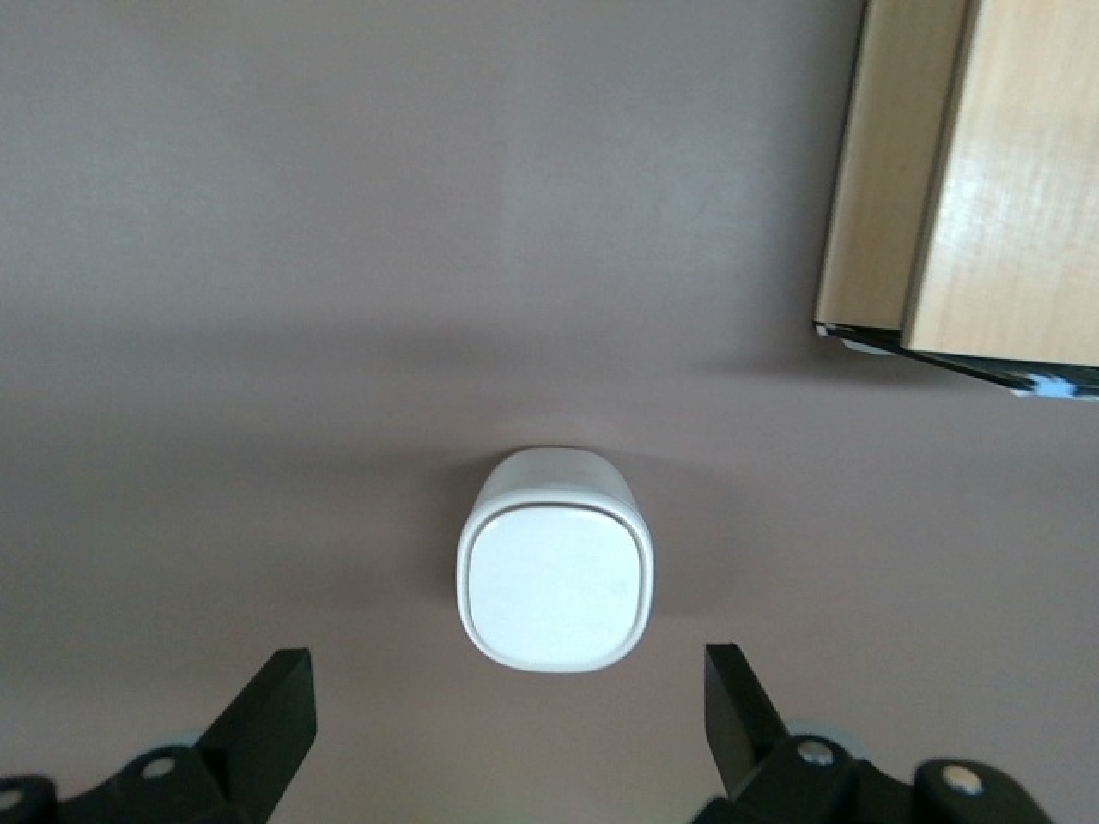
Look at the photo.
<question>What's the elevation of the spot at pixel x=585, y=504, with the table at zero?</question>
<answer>Around 12.8 centimeters.</answer>
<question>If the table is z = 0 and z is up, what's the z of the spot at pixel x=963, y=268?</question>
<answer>Around 15.8 centimeters.</answer>
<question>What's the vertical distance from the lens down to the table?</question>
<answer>Around 53.8 centimeters.</answer>
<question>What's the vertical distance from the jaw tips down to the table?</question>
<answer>Around 40.0 centimeters.</answer>
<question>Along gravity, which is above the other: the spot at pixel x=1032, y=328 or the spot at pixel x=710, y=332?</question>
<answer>The spot at pixel x=1032, y=328.</answer>
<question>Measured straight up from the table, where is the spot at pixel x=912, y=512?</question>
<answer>Around 0.0 centimeters.</answer>
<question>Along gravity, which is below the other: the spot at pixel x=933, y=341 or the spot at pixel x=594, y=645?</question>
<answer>The spot at pixel x=594, y=645.</answer>
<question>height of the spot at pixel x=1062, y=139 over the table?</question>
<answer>Around 15.7 centimeters.</answer>
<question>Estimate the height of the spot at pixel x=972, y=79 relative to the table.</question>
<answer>Around 15.6 centimeters.</answer>
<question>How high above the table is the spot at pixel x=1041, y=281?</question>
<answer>Around 15.8 centimeters.</answer>
